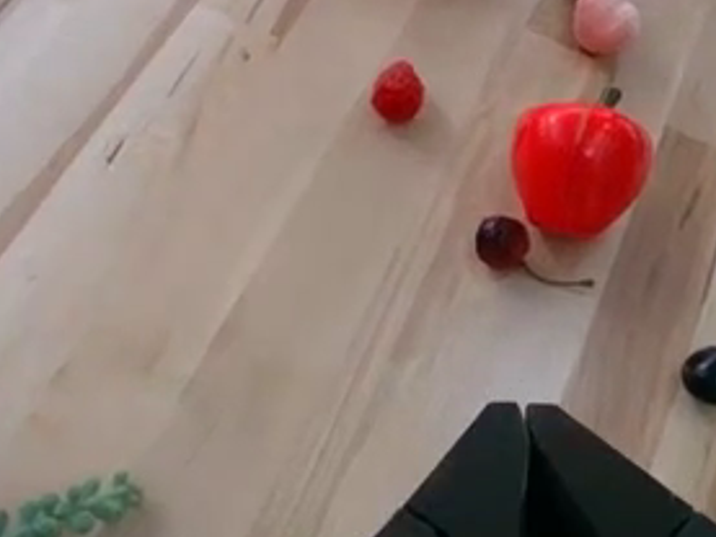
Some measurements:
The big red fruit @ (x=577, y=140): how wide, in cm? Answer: About 5.5 cm, judging by the image.
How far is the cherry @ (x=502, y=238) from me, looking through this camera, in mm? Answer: Approximately 344 mm.
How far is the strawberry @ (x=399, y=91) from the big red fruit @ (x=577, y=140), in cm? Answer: About 8.4 cm.
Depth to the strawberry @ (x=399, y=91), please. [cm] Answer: Looks like 36.2 cm.
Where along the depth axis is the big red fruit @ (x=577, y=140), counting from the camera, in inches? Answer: 13.1 in, roughly.
